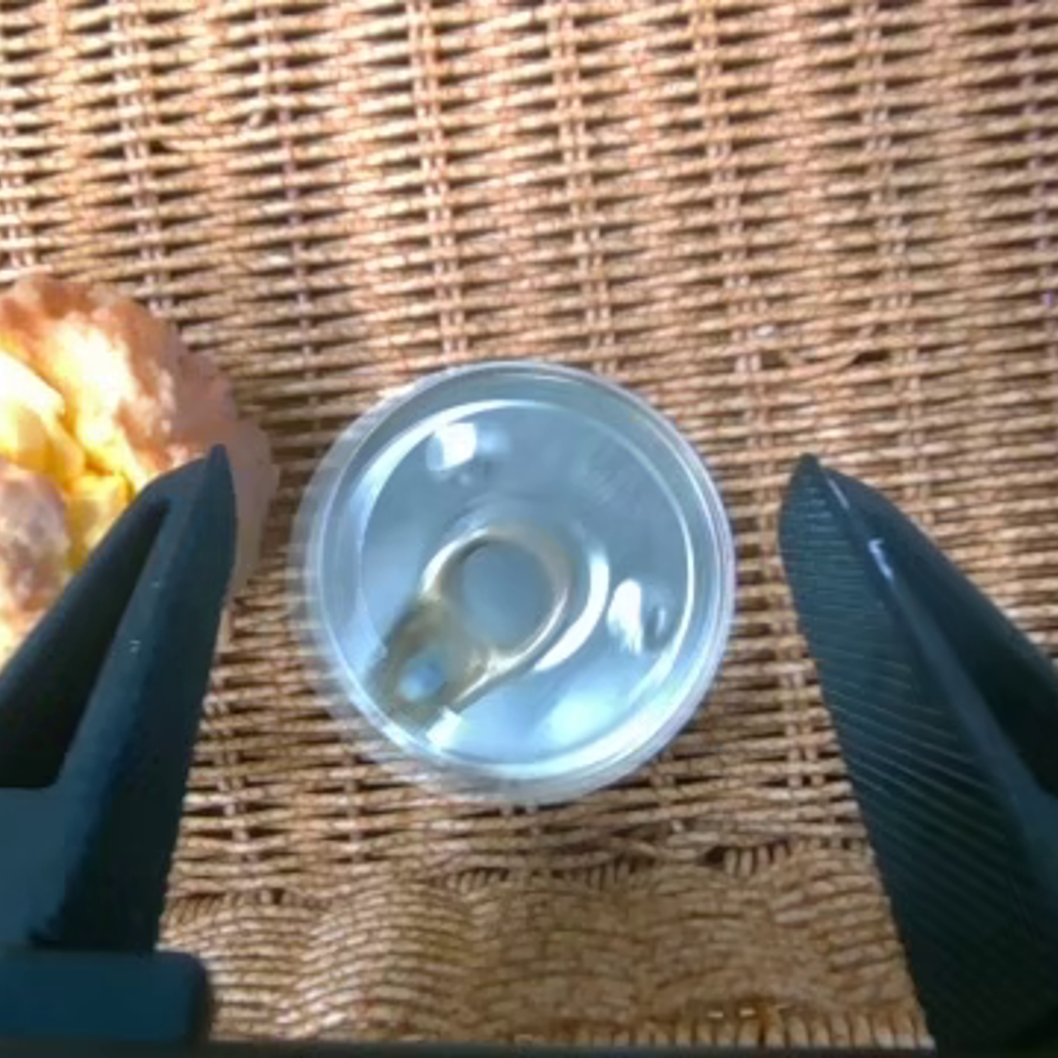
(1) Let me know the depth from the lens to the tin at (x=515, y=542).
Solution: 15.2 centimeters
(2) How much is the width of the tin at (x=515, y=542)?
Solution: 6.9 centimeters
